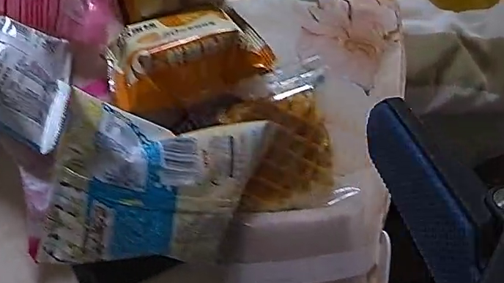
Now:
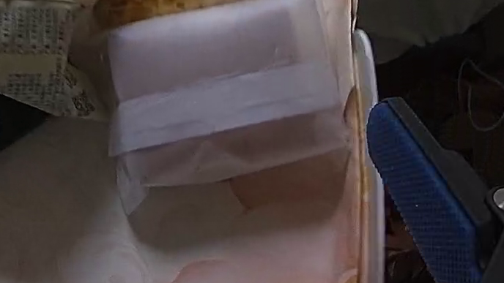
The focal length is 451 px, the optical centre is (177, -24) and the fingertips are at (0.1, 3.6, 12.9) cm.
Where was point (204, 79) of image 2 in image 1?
[296, 255]
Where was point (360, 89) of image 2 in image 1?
[379, 265]
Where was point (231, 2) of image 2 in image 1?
[314, 207]
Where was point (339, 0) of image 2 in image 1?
[375, 208]
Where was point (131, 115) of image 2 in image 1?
[250, 271]
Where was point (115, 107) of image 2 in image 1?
[234, 262]
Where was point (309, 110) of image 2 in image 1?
[350, 276]
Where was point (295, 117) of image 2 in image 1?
[342, 279]
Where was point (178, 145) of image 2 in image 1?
out of view
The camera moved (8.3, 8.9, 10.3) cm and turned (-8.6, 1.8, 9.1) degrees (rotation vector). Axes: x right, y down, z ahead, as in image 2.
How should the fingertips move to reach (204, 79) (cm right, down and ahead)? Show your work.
Same point in image 1: (296, 255)
Lens distortion: too large to triangulate
Depth by eye ~ 16.2 cm
Right of the camera = (x - centre x) * depth / focal length = (204 - 177) * 16.2 / 451 = 1.0 cm
Down from the camera = (y - centre y) * depth / focal length = (79 - (-24)) * 16.2 / 451 = 3.7 cm
Offset = (right, down, depth) - fingertips = (1.0, 3.7, 16.2) - (0.1, 3.6, 12.9) = (0.9, 0.1, 3.3) cm
Between the fingers? no
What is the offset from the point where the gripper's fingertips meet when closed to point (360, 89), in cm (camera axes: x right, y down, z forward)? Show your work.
Same point in image 1: (379, 265)
Lens distortion: too large to triangulate
Depth by eye ~ 15.9 cm
Right of the camera ~ 7.0 cm
Down from the camera ~ 4.3 cm
Offset = (right, down, depth) - fingertips = (7.0, 4.3, 15.9) - (0.1, 3.6, 12.9) = (6.9, 0.7, 3.0) cm
Between the fingers? no
